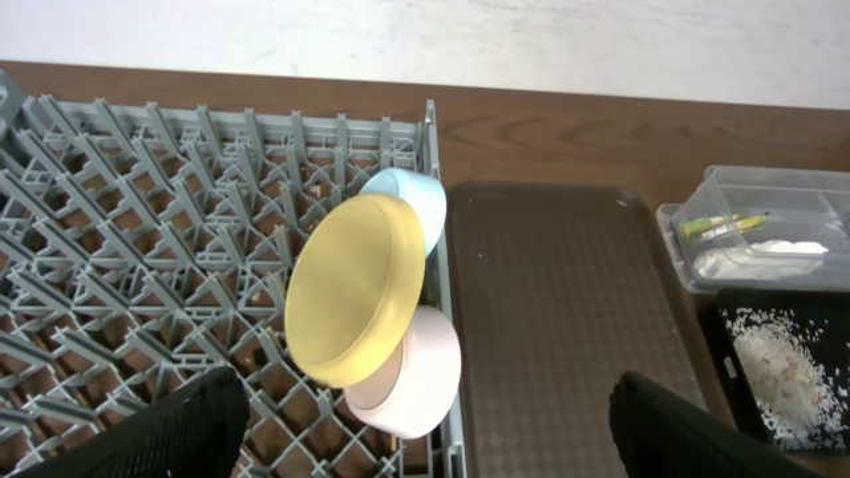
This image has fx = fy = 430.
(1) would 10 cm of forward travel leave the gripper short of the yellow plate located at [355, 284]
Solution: Yes
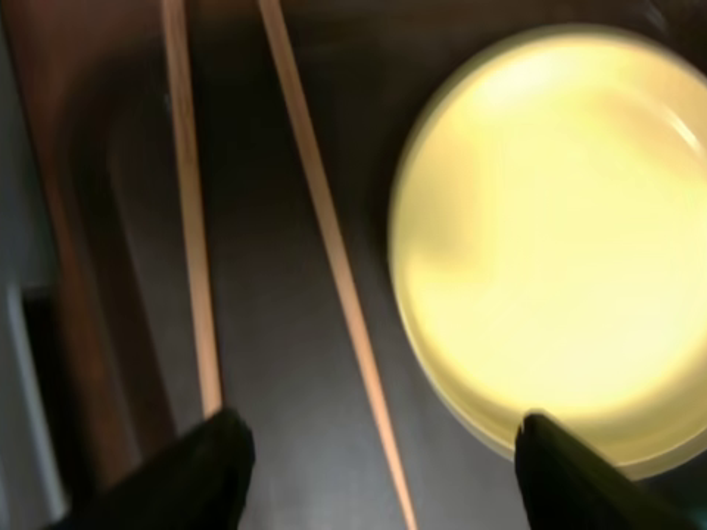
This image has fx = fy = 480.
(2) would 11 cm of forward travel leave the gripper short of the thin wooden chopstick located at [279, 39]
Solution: Yes
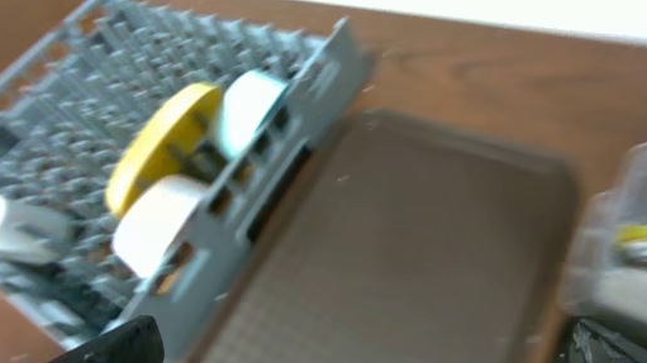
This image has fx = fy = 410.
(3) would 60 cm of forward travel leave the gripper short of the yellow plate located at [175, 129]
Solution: No
